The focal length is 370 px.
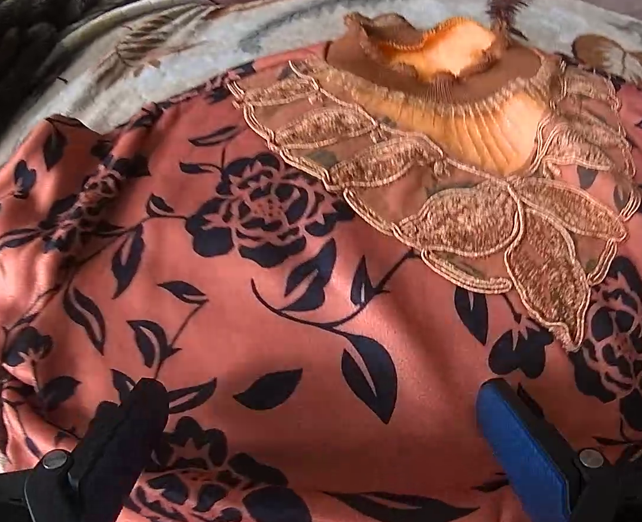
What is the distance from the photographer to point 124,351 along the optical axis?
130mm

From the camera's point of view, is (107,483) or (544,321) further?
(544,321)

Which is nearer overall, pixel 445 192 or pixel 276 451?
pixel 276 451

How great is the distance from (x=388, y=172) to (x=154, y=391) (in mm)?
128

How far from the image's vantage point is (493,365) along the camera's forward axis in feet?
0.364

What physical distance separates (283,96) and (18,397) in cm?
21.1

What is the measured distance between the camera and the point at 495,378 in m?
0.104

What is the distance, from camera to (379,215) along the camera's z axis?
0.146m

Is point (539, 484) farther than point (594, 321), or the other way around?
point (594, 321)

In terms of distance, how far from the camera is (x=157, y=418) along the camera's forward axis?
0.096 meters

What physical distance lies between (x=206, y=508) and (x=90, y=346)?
0.299 feet

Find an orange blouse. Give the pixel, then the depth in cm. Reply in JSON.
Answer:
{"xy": [322, 284], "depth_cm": 13.4}

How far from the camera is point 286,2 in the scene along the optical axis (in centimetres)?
32.5

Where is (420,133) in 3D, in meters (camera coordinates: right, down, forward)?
(0.049, -0.064, 0.169)

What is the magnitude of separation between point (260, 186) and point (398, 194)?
0.062 metres

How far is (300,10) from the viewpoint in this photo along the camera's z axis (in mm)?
297

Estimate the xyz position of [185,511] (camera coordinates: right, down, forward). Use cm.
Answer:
(-3.9, 7.1, 8.0)

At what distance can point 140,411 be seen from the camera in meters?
0.087

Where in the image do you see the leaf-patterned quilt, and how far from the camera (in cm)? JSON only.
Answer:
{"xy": [180, 29], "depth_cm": 32.4}
